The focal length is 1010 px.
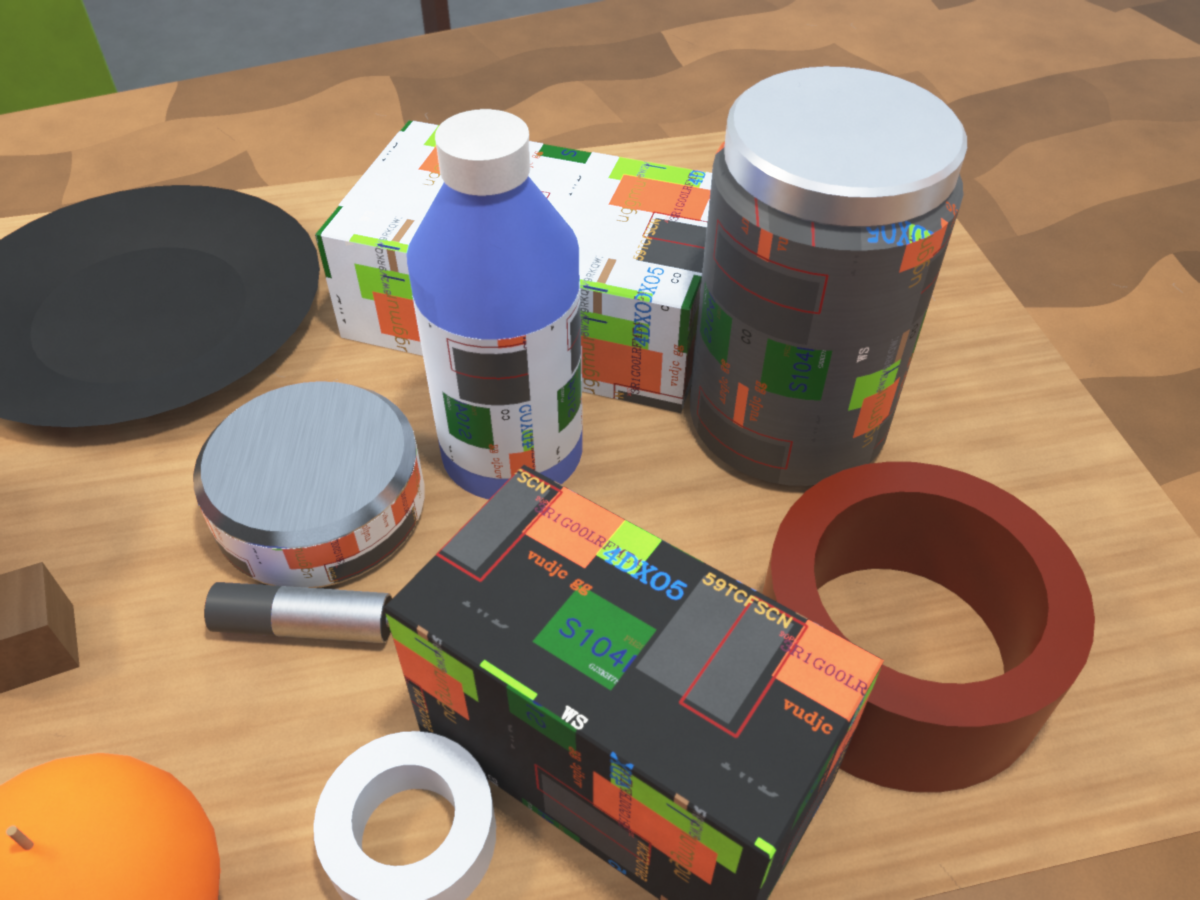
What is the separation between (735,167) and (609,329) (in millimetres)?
107

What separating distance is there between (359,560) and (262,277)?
0.19 metres

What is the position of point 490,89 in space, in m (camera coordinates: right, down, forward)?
(-0.069, -0.228, 0.641)

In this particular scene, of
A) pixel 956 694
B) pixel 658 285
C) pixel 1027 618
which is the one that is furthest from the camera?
pixel 658 285

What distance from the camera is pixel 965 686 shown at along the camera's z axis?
0.31 metres

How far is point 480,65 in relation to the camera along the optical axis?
0.66 metres

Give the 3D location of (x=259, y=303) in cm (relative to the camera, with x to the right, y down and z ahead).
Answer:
(-16.5, -7.1, 49.0)

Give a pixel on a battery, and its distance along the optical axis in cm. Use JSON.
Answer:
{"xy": [297, 612], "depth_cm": 36.4}

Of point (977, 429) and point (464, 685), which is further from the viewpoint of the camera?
point (977, 429)

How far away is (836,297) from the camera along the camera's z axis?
1.124 feet

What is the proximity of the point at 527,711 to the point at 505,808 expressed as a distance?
0.243 feet

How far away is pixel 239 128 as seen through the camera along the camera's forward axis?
24.04 inches

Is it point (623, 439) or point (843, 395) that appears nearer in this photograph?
point (843, 395)

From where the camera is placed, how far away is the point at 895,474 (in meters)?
0.37

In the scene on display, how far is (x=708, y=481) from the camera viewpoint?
0.43 metres

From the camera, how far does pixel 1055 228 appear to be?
1.789 ft

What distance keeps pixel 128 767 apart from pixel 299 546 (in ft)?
0.33

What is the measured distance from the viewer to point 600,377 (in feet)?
1.48
